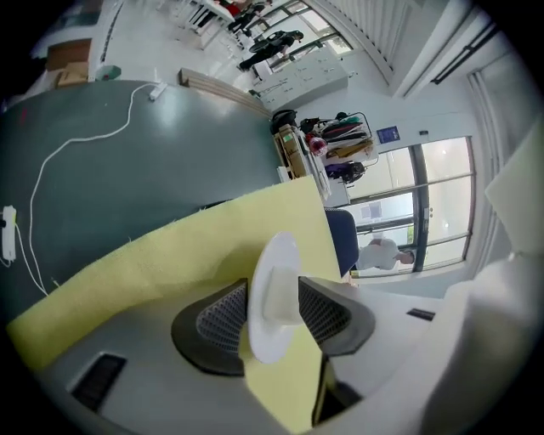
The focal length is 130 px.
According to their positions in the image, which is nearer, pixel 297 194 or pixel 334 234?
pixel 297 194

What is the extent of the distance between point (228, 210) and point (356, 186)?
3393 millimetres

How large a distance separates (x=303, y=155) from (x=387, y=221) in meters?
2.79

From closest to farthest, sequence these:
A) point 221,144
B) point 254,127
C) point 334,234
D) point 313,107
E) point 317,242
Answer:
point 317,242 → point 334,234 → point 221,144 → point 254,127 → point 313,107

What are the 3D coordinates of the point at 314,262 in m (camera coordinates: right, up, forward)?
(0.099, -0.114, 0.298)

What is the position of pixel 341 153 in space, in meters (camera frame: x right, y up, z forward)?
(1.173, 1.101, 1.956)

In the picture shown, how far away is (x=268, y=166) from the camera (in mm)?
1567

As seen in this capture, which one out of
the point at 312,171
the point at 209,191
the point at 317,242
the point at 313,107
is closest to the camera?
the point at 317,242

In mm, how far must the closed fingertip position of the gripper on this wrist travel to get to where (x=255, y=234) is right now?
62

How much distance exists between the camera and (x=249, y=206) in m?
0.15

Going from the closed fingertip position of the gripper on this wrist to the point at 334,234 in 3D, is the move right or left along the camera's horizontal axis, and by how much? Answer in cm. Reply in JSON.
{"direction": "right", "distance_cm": 25.3}

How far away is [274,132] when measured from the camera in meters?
1.82

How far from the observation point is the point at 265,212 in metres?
0.18

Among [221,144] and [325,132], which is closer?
[221,144]

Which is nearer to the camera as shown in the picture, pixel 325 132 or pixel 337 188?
pixel 325 132

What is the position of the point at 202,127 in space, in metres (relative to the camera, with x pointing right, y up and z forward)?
(-0.612, 0.773, 0.893)

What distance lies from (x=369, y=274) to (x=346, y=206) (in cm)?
228.1

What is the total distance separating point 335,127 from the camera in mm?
1876

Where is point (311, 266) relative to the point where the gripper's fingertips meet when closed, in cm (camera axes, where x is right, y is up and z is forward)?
(8.1, -6.4, 17.5)

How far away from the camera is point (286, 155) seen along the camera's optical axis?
1.81 meters

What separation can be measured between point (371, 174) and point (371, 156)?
71.0 cm

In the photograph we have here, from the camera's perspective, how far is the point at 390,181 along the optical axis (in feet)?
7.60

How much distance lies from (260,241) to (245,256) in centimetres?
3.0

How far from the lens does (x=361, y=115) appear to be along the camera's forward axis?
5.791ft

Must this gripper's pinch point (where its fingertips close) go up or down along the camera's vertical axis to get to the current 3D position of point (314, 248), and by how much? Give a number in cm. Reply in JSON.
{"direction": "down", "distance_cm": 2.9}

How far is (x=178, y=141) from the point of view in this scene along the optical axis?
720 mm

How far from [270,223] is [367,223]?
3.69 m
